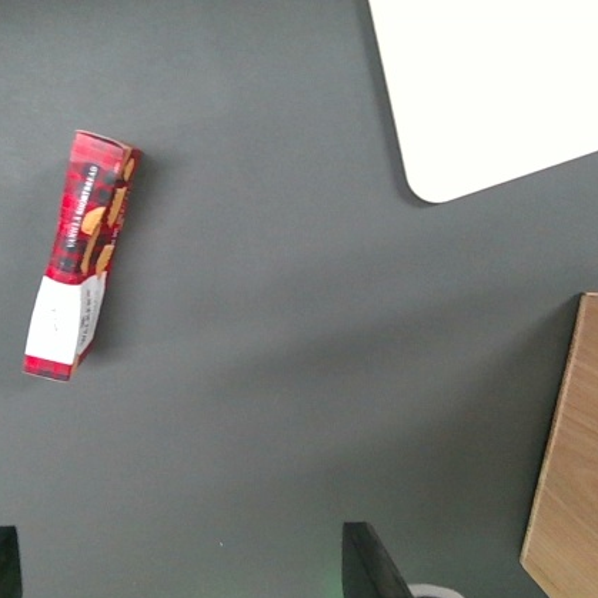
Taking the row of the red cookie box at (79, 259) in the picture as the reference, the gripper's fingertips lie below it.
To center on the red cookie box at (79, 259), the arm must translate left.
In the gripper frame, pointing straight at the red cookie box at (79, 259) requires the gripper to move up.
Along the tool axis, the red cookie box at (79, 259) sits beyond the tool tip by 32 centimeters.
